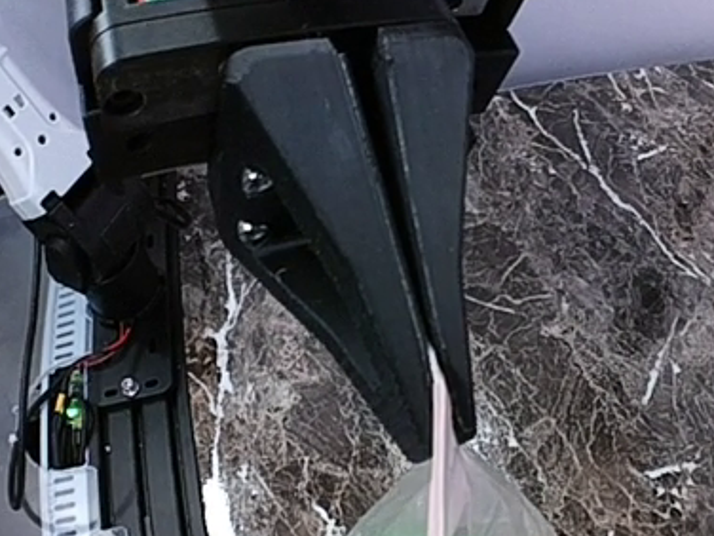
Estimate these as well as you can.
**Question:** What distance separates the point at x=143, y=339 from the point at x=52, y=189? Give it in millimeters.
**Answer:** Around 153 millimeters.

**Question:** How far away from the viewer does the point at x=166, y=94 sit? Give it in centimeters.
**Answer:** Around 11.3 centimeters.

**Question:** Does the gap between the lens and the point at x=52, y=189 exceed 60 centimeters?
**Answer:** No.

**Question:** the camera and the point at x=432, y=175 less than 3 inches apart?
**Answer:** No.

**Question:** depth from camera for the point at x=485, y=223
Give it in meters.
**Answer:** Around 0.544 meters.

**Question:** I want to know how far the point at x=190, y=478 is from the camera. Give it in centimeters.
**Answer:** Around 43.4 centimeters.

